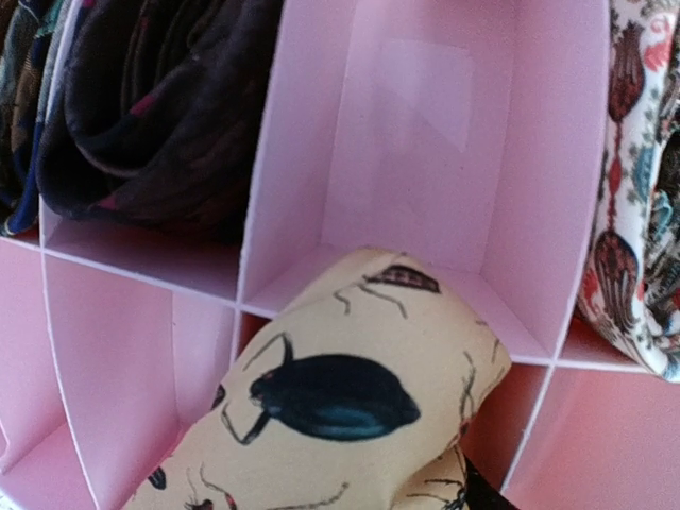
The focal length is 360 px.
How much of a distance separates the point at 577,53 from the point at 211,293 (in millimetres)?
87

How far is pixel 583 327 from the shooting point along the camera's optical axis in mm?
68

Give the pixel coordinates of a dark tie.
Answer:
(149, 96)

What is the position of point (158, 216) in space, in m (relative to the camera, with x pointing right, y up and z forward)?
(-0.036, 0.007, 0.065)

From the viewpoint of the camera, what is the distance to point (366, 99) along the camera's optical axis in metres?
0.113

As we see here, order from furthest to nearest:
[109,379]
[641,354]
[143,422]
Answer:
[143,422]
[109,379]
[641,354]

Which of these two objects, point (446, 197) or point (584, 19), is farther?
point (446, 197)

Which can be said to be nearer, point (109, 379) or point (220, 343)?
point (109, 379)

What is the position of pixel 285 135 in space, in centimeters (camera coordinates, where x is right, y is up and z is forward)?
(-1.1, 2.2, 6.4)

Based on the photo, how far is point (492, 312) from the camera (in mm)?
81

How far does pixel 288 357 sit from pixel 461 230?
3.28 inches

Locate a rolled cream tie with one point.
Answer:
[351, 425]

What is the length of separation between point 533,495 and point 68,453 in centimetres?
21.7

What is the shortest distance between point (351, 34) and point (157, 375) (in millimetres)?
147

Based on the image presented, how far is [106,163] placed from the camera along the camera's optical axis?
0.060 metres

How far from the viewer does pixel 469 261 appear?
0.117 m

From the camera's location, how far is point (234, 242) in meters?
0.091

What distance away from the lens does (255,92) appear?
0.176 feet

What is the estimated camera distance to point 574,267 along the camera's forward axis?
0.055 meters
